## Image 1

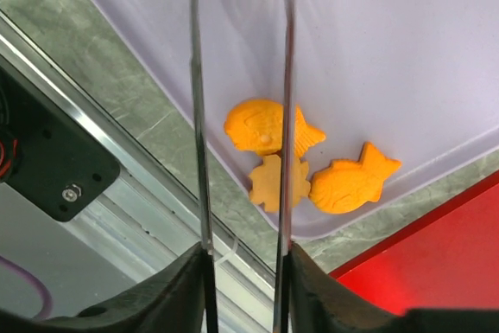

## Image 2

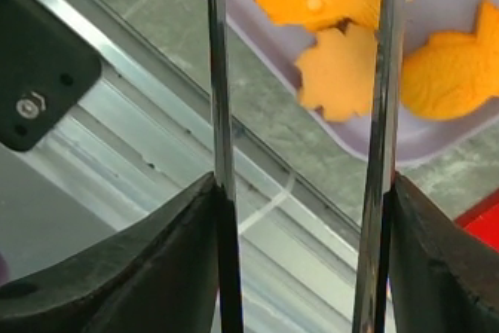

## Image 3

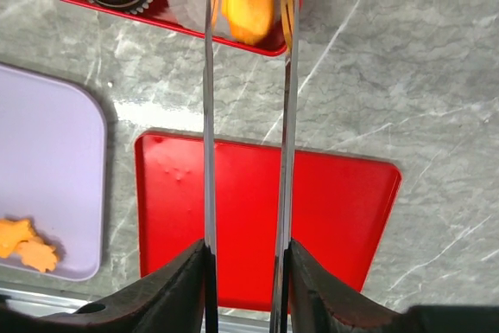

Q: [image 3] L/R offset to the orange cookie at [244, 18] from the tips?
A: Left: 6 millimetres.
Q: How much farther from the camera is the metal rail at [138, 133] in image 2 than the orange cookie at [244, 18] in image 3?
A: 59 millimetres.
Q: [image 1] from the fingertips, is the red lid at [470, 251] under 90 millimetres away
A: No.
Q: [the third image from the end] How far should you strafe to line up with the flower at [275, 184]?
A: Right: 15 millimetres.
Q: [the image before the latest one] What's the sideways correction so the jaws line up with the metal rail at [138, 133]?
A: Left: 88 millimetres.
